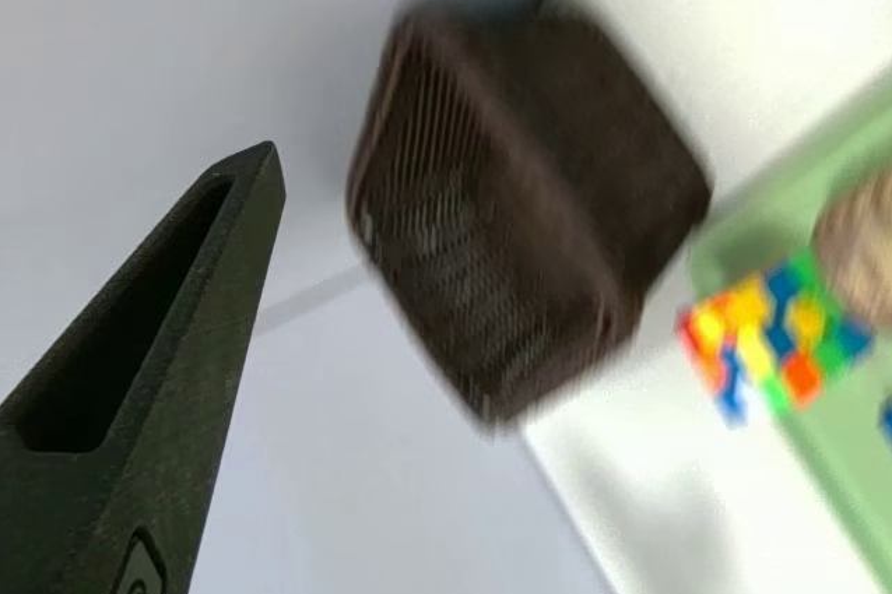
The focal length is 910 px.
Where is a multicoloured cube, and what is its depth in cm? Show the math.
Position in the image: (771, 336)
Edges: (743, 280), (811, 401)
Size in pixels = sqrt((811 - 743)^2 + (401 - 280)^2) = 139 px
Actual size ≈ 5.9 cm
Depth = focal length * actual size / size in pixels = 910 * 5.9 / 139 = 38.6 cm
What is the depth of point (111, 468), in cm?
7.3
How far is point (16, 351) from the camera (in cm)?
59.4
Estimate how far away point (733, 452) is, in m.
0.56
